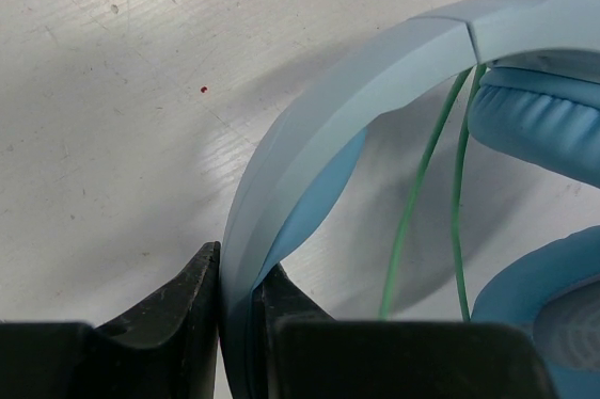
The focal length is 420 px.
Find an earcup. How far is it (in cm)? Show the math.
Position in the image: (538, 117)
Edges: (532, 163), (561, 77)
Span in the image = √((561 − 532)² + (163 − 77)²) = 91 px
Real span ≈ 2.3 cm
Depth = focal length × real span / span in the image = 420 × 2.3 / 91 = 10.6 cm
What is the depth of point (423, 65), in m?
0.09
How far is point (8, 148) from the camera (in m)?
0.16
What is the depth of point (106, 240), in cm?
17.9
